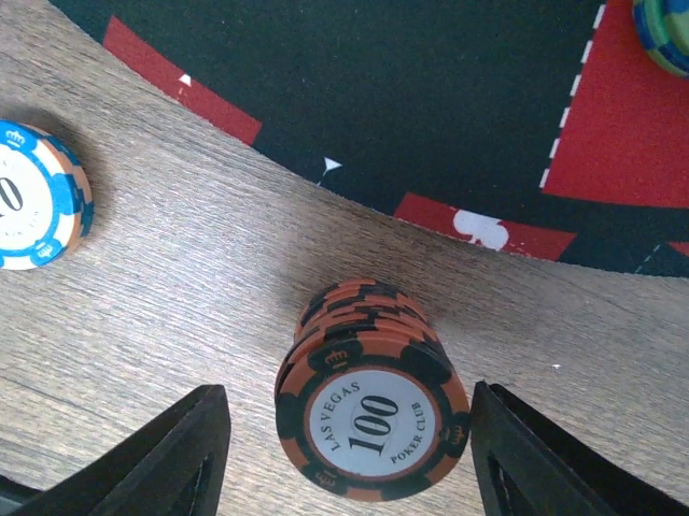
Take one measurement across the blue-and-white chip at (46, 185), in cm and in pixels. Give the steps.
True size ≈ 3.5 cm
Endpoints: (46, 132), (46, 263)
Size in the image = 263 - 132 = 131 px
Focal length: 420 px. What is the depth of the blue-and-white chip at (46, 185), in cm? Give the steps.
Distance = focal length * true size / size in the image = 420 * 3.5 / 131 = 11.2 cm
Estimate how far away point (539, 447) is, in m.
0.063
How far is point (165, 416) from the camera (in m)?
0.074
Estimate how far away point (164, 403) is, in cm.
13.6
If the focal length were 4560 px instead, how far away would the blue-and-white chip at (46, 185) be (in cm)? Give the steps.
Distance = focal length * true size / size in the image = 4560 * 3.5 / 131 = 121.8 cm
